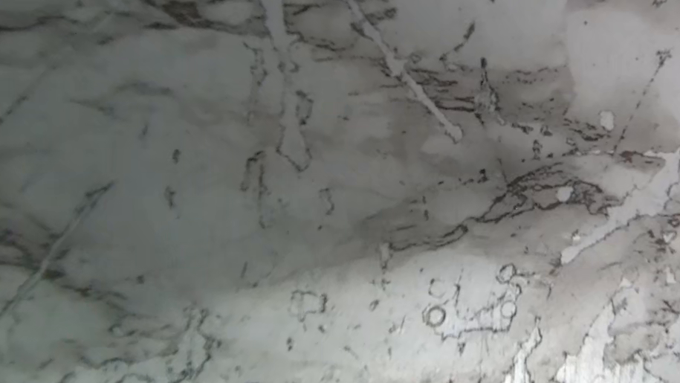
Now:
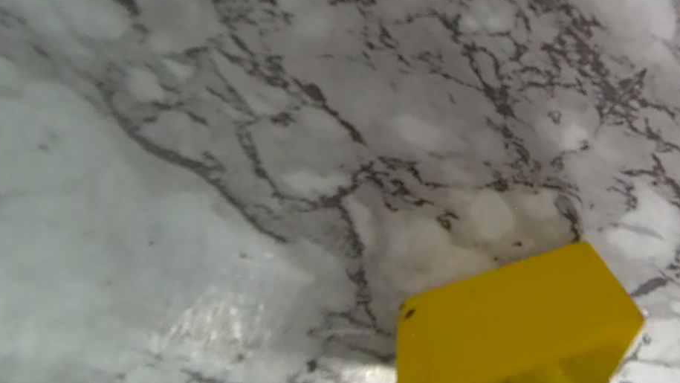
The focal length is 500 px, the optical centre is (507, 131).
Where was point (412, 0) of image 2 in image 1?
out of view
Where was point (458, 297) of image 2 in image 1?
out of view
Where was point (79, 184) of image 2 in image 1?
out of view
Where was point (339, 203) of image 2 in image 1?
out of view
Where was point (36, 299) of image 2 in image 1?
out of view
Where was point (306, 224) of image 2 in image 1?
out of view
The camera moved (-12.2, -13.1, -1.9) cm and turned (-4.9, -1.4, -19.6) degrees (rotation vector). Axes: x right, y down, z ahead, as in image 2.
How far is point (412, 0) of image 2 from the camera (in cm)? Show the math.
Same point in image 1: out of view, so can't triangulate
Depth ≈ 9.0 cm
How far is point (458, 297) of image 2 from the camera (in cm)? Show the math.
Same point in image 1: out of view, so can't triangulate
Depth ≈ 9.9 cm
